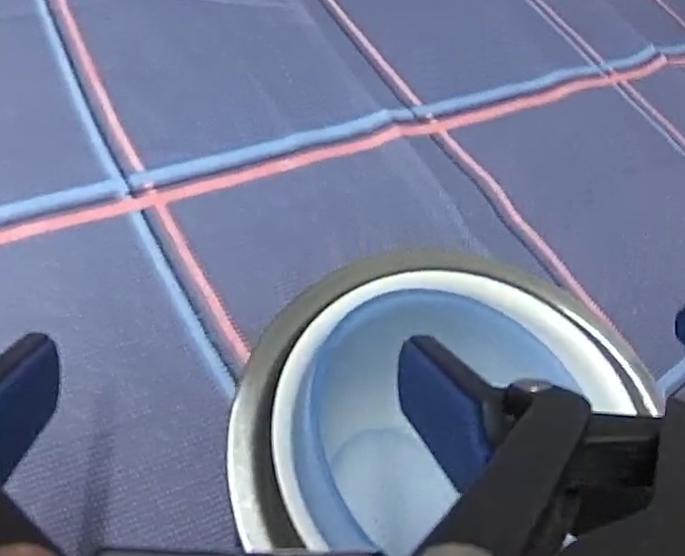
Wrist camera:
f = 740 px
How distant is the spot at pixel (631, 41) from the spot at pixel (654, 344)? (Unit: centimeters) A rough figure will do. 25 cm
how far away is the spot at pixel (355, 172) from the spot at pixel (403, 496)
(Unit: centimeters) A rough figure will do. 14 cm
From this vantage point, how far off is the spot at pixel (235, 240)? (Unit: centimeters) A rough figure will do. 27 cm
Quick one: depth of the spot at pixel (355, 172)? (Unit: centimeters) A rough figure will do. 31 cm
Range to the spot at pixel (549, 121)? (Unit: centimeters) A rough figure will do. 37 cm
